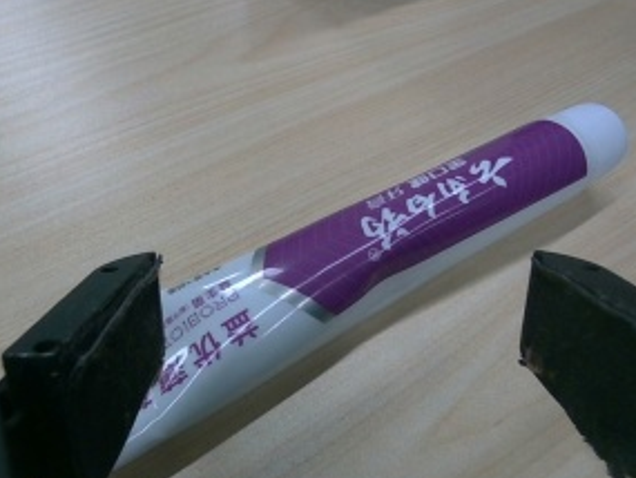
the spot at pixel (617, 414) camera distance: 7.1 cm
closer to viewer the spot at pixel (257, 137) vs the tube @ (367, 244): the tube @ (367, 244)
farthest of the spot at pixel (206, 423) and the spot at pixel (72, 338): the spot at pixel (206, 423)
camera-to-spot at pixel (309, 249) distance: 13.5 cm
